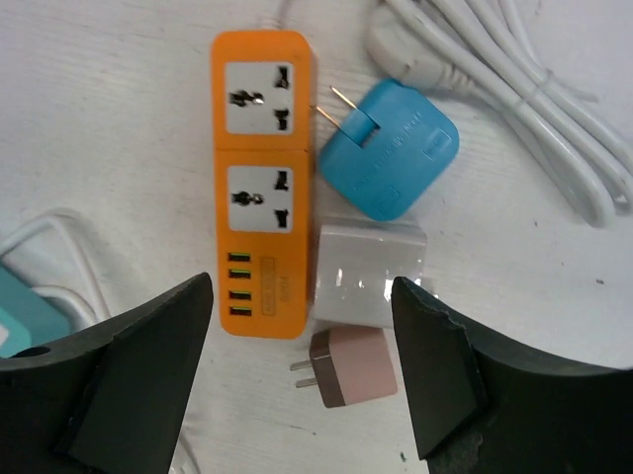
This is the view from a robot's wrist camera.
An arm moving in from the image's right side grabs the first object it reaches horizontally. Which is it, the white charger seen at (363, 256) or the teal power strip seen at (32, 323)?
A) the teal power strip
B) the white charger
B
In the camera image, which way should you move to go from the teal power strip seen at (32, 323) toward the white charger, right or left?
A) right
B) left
A
